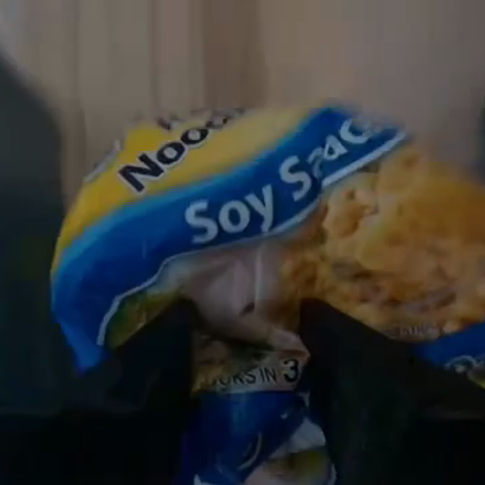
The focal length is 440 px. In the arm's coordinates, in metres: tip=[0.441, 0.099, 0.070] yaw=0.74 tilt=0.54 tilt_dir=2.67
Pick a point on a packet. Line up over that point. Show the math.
Packet: pixel (255, 209)
Where the gripper would land: (254, 323)
Offset right in the picture ~ 0.003 m
Offset up in the picture ~ 0.026 m
Picture right, in the arm's axes = (cos(yaw), sin(yaw)) = (cos(0.74), sin(0.74)) = (0.738, 0.674)
Picture up, in the arm's axes = (-sin(yaw), cos(yaw)) = (-0.674, 0.738)
Move = offset right * picture right + offset up * picture up = 0.003 * (0.738, 0.674) + 0.026 * (-0.674, 0.738) = (-0.015, 0.021) m
Target = tip + move = (0.441, 0.099) + (-0.015, 0.021) = (0.426, 0.120) m
Length of the move = sqrt((-0.015)**2 + 0.021**2) = 0.026 m
Lined up before the move (within 0.02 m)? 0.026 >= 0.02, so no
